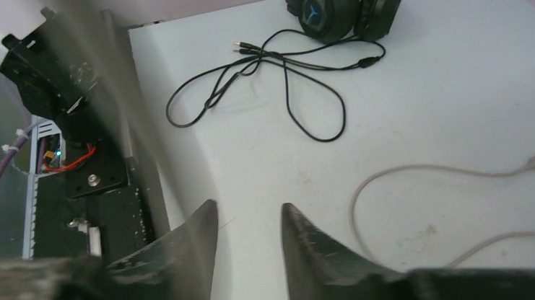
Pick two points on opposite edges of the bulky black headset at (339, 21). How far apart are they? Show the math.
Real size ≈ 13.6 cm
Edge pixels: (299, 21), (392, 21)
Size in pixels = 392 - 299 = 93 px
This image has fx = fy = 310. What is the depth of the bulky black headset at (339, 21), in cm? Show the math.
Depth = focal length * real size / size in pixels = 310 * 13.6 / 93 = 45.3 cm
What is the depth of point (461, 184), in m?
0.361
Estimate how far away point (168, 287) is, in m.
0.063
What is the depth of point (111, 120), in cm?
40.7
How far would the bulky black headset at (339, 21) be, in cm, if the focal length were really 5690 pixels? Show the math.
Depth = focal length * real size / size in pixels = 5690 * 13.6 / 93 = 832.1 cm
